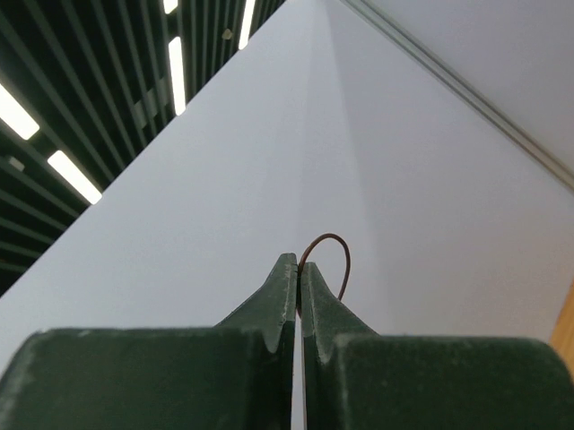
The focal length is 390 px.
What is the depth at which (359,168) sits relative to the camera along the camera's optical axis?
2.638 ft

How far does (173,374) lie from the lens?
0.106ft

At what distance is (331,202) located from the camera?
0.777m

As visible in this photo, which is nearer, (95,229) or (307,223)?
(95,229)

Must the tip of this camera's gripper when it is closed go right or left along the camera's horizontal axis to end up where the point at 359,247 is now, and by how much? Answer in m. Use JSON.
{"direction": "right", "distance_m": 0.140}

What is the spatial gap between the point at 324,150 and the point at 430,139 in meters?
0.260

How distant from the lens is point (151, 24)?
223.0 centimetres

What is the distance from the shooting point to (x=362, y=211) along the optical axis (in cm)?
79.0

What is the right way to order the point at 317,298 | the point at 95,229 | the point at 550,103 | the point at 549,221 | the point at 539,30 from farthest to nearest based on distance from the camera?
the point at 549,221 > the point at 550,103 > the point at 539,30 > the point at 95,229 > the point at 317,298

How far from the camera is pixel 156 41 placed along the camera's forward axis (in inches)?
93.30

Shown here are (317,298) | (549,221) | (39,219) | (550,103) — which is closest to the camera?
(317,298)

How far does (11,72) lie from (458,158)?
1846mm

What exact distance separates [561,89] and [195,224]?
0.791 m

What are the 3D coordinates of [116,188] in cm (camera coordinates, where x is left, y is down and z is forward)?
(29.9, -4.6, 68.9)

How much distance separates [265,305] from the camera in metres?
0.096

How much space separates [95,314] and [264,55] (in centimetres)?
58.6

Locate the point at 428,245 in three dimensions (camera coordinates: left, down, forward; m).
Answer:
(-0.302, 0.066, 0.815)

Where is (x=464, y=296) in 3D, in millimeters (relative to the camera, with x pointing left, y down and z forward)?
(-380, 176, 812)

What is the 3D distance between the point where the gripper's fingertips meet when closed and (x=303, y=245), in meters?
0.599

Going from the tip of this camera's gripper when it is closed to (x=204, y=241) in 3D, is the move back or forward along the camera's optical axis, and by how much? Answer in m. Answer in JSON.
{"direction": "forward", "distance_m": 0.556}

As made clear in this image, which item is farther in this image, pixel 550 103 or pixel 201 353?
pixel 550 103

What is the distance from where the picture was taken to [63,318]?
62.8 centimetres

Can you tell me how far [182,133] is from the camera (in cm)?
73.6

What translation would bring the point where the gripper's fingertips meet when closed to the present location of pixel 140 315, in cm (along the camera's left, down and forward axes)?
(25.1, 14.9, 50.7)

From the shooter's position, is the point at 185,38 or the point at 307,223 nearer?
the point at 307,223

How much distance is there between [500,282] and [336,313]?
0.891 metres

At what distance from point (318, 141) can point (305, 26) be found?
26.5 centimetres
